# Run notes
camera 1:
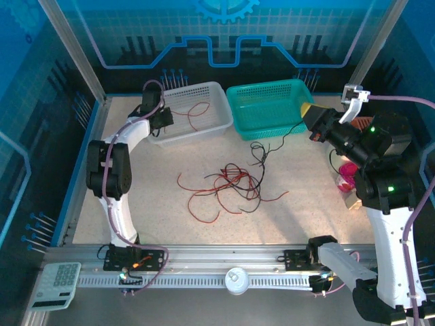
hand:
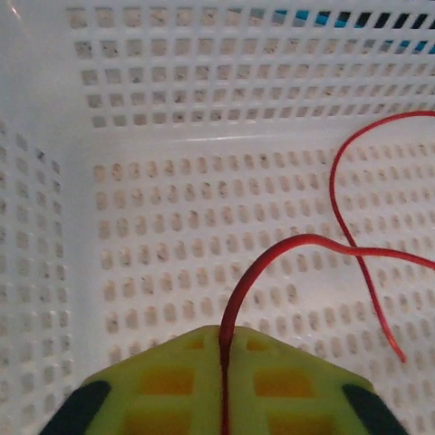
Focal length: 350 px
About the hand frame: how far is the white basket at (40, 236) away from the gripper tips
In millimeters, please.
roughly 101 mm

